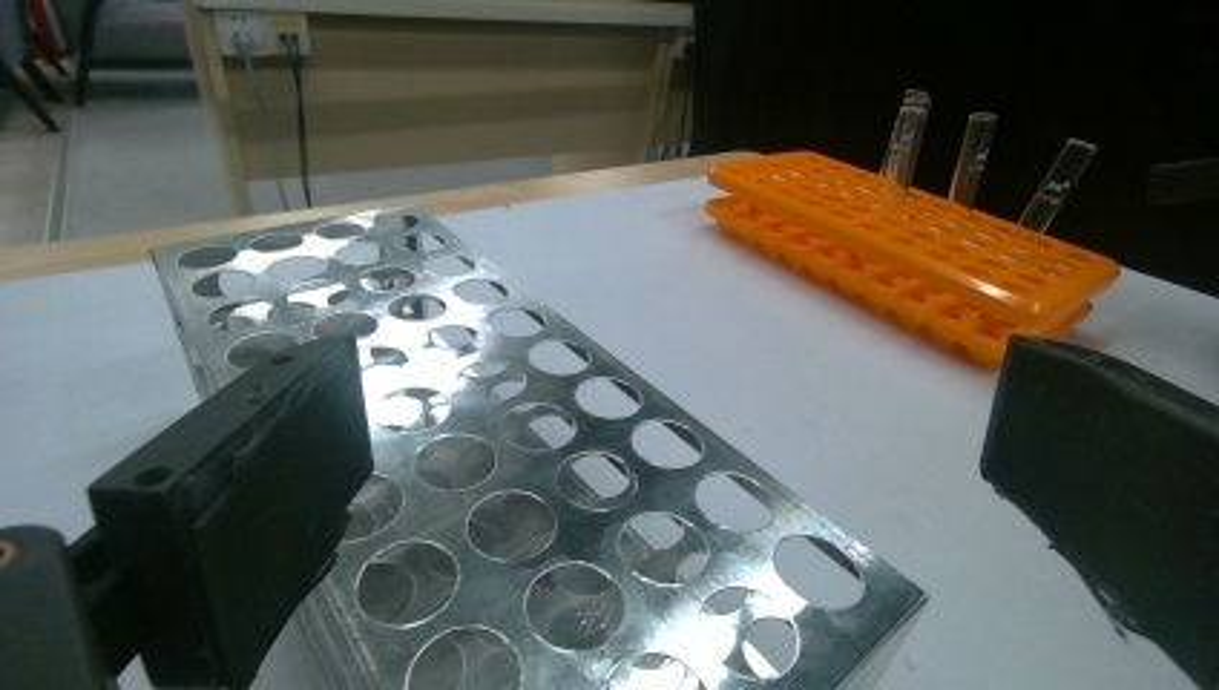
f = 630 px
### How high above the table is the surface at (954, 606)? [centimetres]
Around 0.0 centimeters.

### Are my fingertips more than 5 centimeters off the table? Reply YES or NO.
YES.

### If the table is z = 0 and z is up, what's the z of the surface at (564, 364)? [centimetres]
Around 7.1 centimeters.

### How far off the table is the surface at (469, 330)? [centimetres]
Around 7.2 centimeters.

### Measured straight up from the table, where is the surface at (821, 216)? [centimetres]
Around 4.9 centimeters.

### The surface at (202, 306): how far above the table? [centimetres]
Around 7.1 centimeters.

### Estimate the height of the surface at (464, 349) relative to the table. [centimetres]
Around 7.2 centimeters.

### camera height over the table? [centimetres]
Around 17.4 centimeters.

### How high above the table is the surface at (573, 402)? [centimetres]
Around 7.1 centimeters.

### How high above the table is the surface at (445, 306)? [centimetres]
Around 7.2 centimeters.

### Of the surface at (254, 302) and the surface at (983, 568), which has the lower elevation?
The surface at (983, 568).

